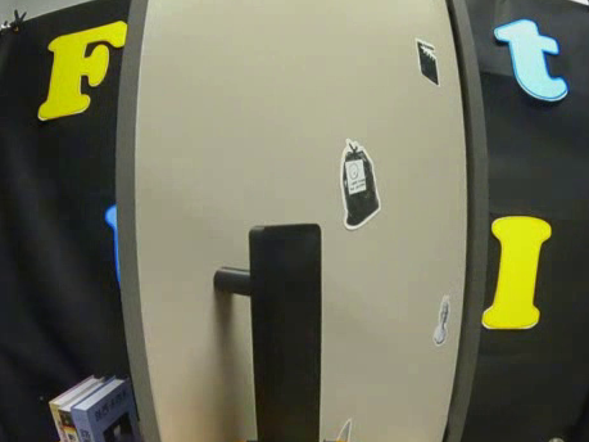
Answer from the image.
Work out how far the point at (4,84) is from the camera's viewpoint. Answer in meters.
The depth is 0.917 m.
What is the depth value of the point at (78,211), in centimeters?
Looks like 88.8 cm.
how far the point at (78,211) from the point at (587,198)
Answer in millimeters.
~1179 mm
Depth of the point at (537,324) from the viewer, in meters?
The point at (537,324) sits about 0.834 m away.
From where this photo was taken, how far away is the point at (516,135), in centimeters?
Looks like 84.5 cm.
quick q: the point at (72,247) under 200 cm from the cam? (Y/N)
Y
